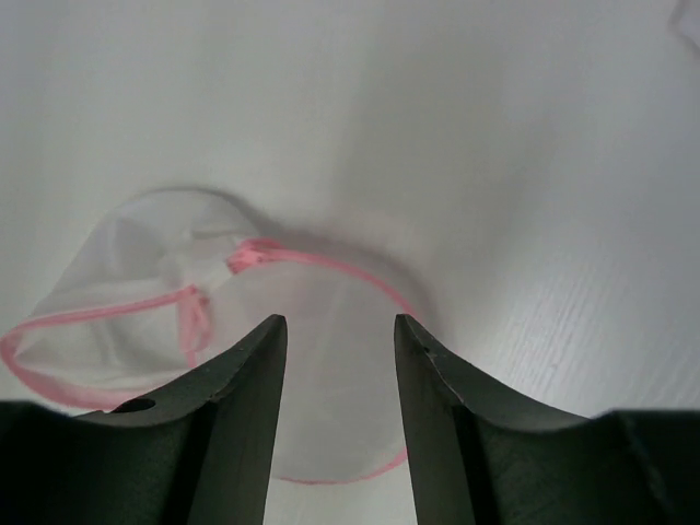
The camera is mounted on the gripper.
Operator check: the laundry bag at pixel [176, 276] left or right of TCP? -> left
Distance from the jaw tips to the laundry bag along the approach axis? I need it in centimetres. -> 11.0 cm
